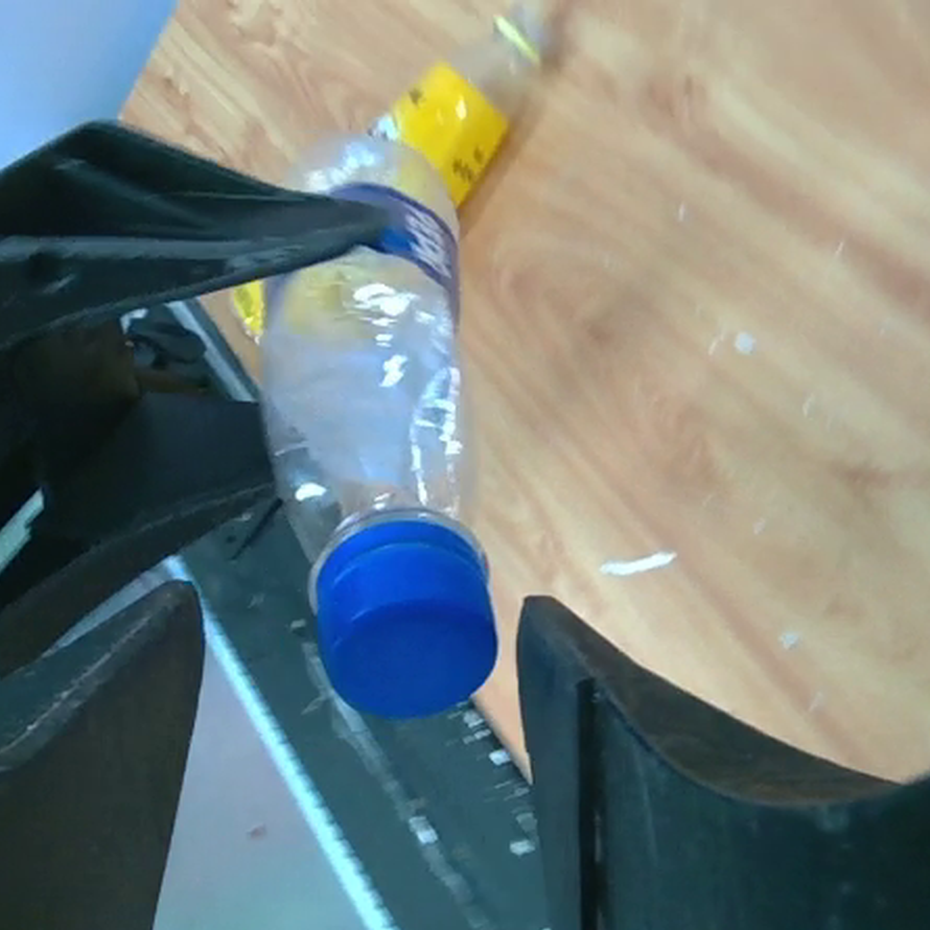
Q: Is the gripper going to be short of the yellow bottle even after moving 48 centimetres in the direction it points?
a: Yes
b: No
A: b
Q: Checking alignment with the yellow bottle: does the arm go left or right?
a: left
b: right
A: b
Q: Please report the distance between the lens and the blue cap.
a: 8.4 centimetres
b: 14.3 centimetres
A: b
